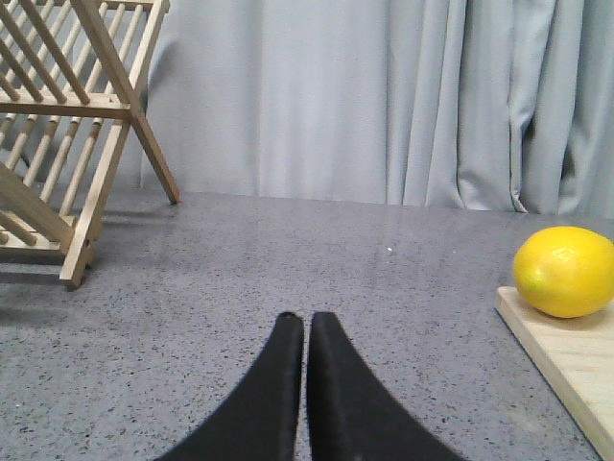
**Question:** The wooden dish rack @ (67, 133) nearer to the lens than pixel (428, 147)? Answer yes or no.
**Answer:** yes

